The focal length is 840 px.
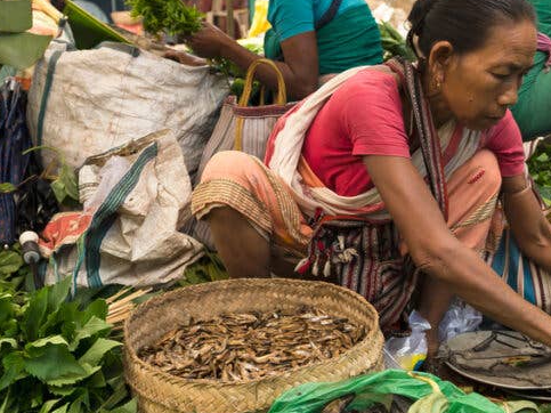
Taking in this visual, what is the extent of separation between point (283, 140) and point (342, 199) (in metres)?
0.32

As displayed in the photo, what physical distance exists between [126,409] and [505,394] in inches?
45.9

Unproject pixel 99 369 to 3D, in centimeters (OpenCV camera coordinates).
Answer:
(-48, 45, 237)

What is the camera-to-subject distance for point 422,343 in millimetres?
2998

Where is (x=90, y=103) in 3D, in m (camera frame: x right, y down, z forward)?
(-0.81, -0.46, 3.86)

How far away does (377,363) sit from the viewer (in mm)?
2298

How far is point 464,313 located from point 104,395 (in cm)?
143

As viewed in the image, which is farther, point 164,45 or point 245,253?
point 164,45

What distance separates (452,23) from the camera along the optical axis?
7.80ft

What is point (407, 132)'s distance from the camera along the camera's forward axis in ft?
8.76

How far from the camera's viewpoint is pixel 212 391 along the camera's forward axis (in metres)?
2.09

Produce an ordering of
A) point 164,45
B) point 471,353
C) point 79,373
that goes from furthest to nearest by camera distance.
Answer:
1. point 164,45
2. point 471,353
3. point 79,373

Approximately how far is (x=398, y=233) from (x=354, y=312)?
435 mm

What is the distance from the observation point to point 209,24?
13.0ft

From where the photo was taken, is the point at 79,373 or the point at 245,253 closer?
the point at 79,373

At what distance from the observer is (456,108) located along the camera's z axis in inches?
97.2

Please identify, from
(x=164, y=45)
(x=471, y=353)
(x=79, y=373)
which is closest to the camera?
(x=79, y=373)

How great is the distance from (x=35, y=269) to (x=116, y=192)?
432 mm

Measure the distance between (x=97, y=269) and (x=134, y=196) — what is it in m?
0.31

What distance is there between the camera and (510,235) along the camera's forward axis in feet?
10.0

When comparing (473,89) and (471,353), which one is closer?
(473,89)

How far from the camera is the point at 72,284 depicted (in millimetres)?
3199

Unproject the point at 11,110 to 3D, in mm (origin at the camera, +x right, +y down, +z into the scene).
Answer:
(-1188, -436, 3976)
